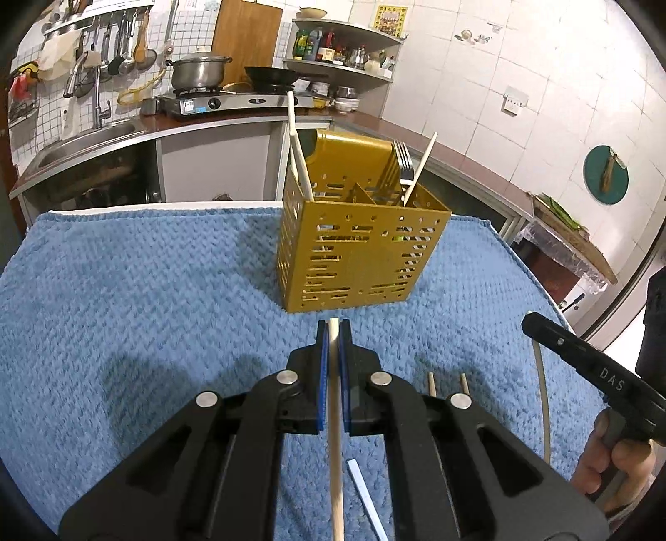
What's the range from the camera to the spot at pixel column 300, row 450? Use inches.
6.3
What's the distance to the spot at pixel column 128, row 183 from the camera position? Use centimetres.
91.3
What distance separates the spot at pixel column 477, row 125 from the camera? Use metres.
1.205
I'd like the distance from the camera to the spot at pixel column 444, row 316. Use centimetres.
30.6
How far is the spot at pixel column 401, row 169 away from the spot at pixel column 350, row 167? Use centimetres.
5.5
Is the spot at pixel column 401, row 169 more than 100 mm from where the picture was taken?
yes
